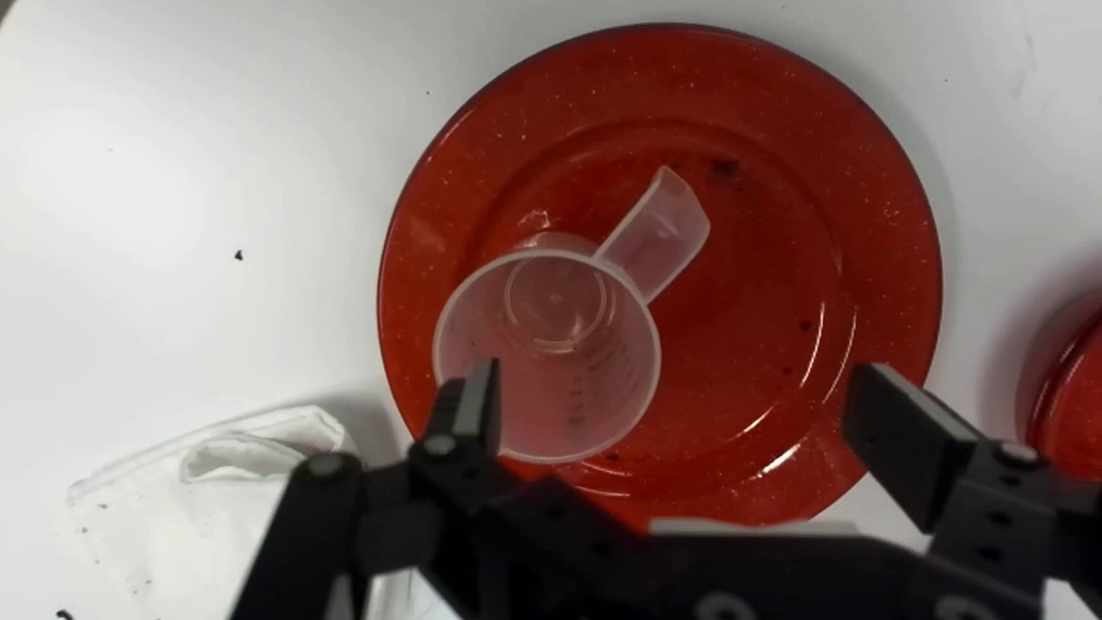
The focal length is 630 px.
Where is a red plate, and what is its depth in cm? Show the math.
Position in the image: (805, 295)
Edges: (415, 168), (925, 374)
Span in pixels = sqrt((925 - 415)^2 + (374 - 168)^2) = 550 px
Real span ≈ 24.8 cm
Distance from the camera = focal length * real span / span in pixels = 630 * 24.8 / 550 = 28.4 cm
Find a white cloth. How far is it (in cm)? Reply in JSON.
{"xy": [174, 506], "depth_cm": 35.0}
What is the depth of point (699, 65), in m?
0.261
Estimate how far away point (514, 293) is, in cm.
30.7
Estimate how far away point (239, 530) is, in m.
0.341
